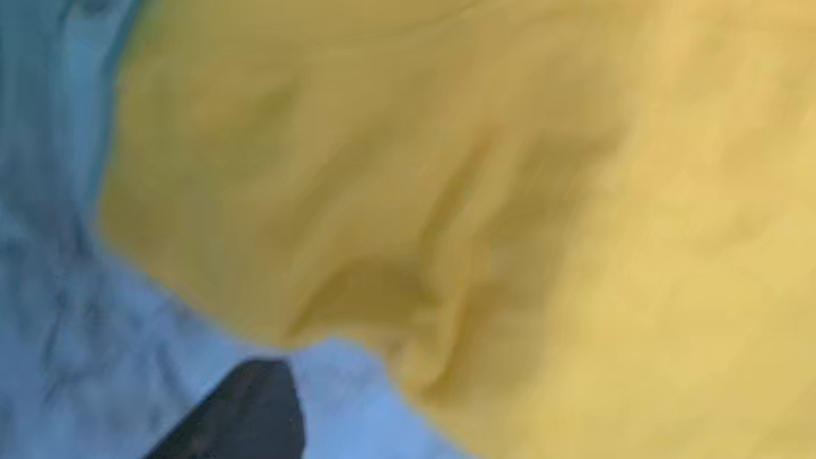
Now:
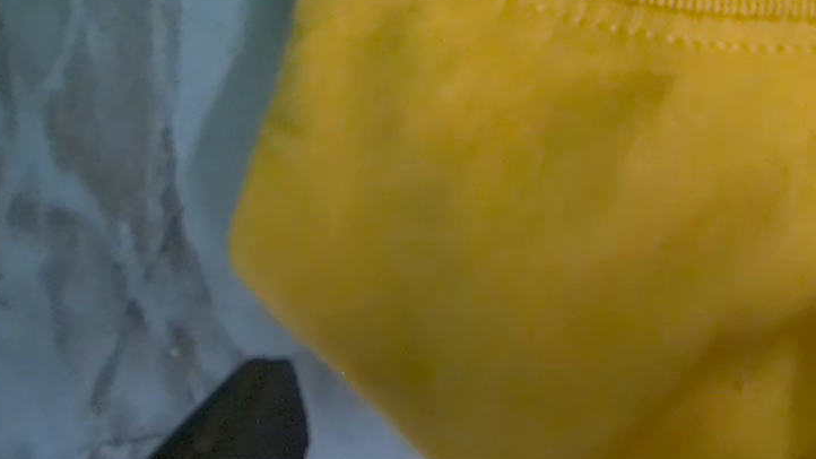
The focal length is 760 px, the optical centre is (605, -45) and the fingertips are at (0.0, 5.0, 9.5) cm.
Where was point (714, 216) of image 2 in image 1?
[343, 152]
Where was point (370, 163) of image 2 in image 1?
[158, 163]
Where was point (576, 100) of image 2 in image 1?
[262, 103]
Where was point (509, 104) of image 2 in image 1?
[228, 113]
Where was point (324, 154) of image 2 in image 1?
[134, 163]
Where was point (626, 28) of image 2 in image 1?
[284, 62]
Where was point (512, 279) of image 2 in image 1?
[241, 207]
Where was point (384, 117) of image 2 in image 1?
[164, 135]
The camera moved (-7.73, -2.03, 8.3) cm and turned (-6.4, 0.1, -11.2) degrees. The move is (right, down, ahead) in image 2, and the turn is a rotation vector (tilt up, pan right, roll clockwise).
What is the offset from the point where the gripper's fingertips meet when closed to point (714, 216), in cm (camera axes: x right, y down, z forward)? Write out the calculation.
Match in image 1: (343, 152)
Lens distortion: small
With the camera's turn undone = (343, 152) rotated by (6.4, -0.1, 11.2) degrees = (322, 11)
Parallax in x = 322 − 714 = -392 px
Pixels from centre = 322 − 605 = -283 px
Depth = (focal length × move right − pixels from centre × move ahead) ÷ parallax = (760 × (-7.73) − (-283) × 8.3) ÷ (-392) = (-5874.8 − (-2348.9)) ÷ (-392) = -3525.9 ÷ (-392) = 9.0 cm
Right of the camera ≈ 1.3 cm
Down from the camera ≈ 2.9 cm
Offset = (right, down, depth) − fingertips = (1.3, 2.9, 9.0) − (0.0, 5.0, 9.5) = (1.3, -2.1, -0.5) cm
Between the fingers? no
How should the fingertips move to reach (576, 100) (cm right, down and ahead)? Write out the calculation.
Match in image 1: (262, 103)
Lens distortion: small
With the camera's turn undone = (262, 103) rotated by (6.4, -0.1, 11.2) degrees = (250, -51)
Parallax in x = 250 − 576 = -326 px
Pixels from centre = 250 − 605 = -355 px
Depth = (focal length × move right − pixels from centre × move ahead) ÷ parallax = (760 × (-7.73) − (-355) × 8.3) ÷ (-326) = (-5874.8 − (-2946.5)) ÷ (-326) = -2928.3 ÷ (-326) = 9.0 cm
Right of the camera = (x − centre x) × depth ÷ focal length = (576 − 605) × 9.0 ÷ 760 = -0.3 cm
Down from the camera = (y − centre y) × depth ÷ focal length = (100 − (-45)) × 9.0 ÷ 760 = 1.7 cm
Offset = (right, down, depth) − fingertips = (-0.3, 1.7, 9.0) − (0.0, 5.0, 9.5) = (-0.3, -3.3, -0.5) cm
Between the fingers? no
